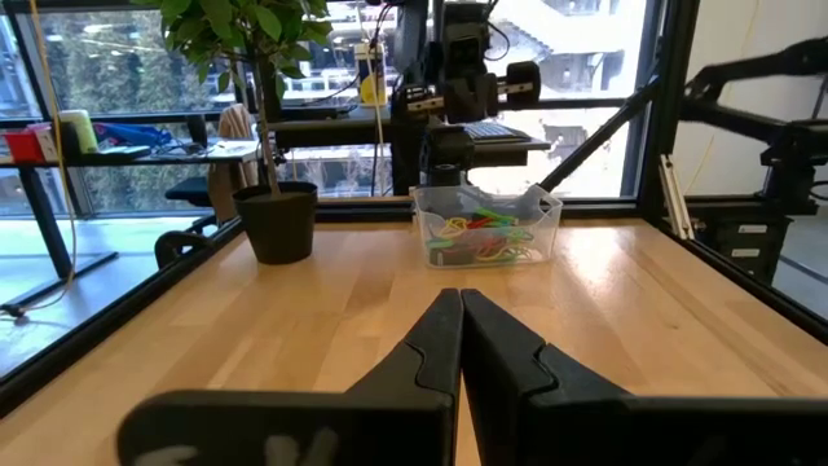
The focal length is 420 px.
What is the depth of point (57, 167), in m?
1.961
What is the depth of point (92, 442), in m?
0.309
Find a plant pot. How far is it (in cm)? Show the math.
Location: (277, 218)
Edge pixels: (245, 228), (313, 219)
Size in the image = sqrt((313 - 245)^2 + (228 - 219)^2) = 69 px
Physical size ≈ 9.4 cm
Depth = focal length * physical size / size in the image = 420 * 9.4 / 69 = 57.2 cm
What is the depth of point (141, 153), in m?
1.972
